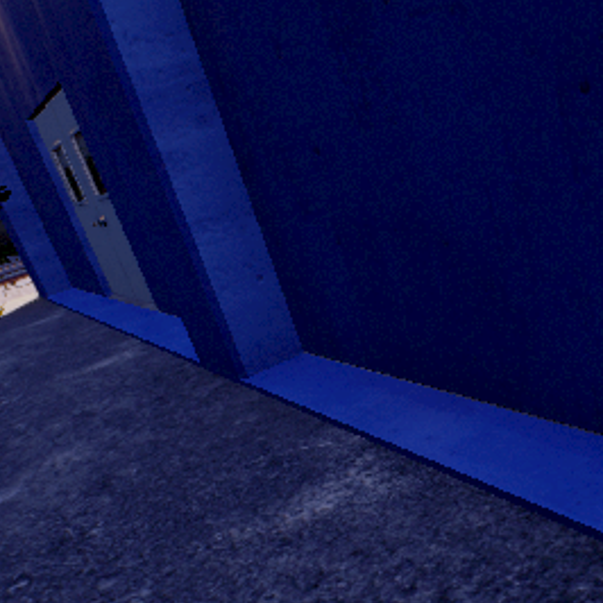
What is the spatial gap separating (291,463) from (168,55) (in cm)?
267

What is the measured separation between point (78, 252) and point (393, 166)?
31.3 ft

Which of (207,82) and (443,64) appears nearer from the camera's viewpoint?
(443,64)

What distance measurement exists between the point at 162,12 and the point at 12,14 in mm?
4951

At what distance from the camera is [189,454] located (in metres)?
4.24

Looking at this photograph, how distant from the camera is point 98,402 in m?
6.04

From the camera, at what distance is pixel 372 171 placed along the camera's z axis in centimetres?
364

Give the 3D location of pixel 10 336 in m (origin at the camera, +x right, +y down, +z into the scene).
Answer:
(-4.01, 0.63, 11.15)

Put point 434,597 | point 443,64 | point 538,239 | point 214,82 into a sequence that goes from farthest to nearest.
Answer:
1. point 214,82
2. point 443,64
3. point 538,239
4. point 434,597

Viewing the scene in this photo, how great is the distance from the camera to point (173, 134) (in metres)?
4.95

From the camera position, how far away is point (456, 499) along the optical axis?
274 centimetres

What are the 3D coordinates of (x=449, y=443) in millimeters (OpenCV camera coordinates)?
(668, 642, 3154)

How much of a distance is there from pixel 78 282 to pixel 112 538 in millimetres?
10571

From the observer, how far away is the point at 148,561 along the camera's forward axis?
3.13 m

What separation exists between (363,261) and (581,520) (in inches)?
82.7

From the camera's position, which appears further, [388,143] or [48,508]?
[48,508]

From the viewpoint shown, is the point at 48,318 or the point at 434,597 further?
the point at 48,318

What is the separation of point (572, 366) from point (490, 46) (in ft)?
3.92

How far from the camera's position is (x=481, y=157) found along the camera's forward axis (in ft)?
9.46

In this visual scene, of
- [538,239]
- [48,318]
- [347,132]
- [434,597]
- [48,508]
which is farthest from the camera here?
[48,318]

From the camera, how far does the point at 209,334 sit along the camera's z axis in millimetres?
5438

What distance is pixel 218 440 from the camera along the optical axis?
14.1ft

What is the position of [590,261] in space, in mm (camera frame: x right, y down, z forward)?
(1029, -136, 2522)
